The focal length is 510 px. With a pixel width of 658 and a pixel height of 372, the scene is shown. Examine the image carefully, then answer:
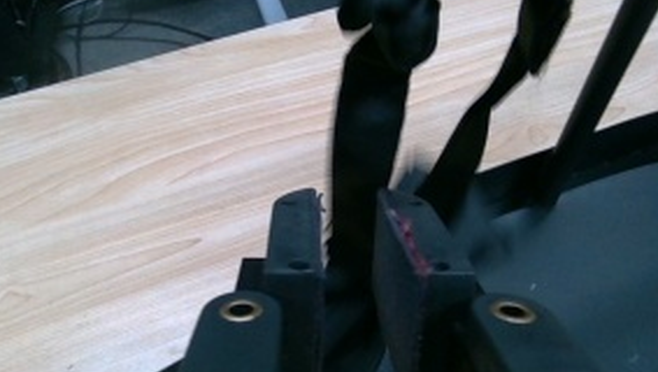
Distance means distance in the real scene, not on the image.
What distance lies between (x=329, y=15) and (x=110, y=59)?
48.32 inches

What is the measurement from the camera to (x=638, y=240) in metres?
0.253

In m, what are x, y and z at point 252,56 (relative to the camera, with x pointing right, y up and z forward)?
(-0.056, 0.093, 0.365)

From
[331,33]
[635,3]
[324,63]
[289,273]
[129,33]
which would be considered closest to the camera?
[289,273]

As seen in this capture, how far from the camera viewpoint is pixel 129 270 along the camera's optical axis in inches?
10.10

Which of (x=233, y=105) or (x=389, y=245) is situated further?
(x=233, y=105)

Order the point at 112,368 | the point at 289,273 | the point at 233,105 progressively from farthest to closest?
the point at 233,105
the point at 112,368
the point at 289,273

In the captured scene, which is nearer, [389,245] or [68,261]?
[389,245]

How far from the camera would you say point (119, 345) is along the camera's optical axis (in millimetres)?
231

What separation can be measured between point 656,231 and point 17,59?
1.480 m

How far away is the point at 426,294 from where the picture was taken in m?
0.077

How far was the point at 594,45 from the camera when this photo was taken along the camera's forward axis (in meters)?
0.355

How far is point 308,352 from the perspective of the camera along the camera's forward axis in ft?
0.258

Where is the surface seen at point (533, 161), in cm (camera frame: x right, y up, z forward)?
(9.9, 1.2, 25.3)

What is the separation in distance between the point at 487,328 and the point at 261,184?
231 millimetres

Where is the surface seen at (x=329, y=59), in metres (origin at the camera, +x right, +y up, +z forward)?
(-0.001, 0.089, 0.359)

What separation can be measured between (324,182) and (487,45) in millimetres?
163

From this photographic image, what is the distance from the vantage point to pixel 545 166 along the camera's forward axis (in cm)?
25.1

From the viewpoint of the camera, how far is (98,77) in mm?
362

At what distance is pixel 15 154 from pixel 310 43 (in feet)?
0.705

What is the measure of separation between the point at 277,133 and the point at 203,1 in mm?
1435

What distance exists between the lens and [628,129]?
26.8cm

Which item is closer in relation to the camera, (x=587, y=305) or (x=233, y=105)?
(x=587, y=305)
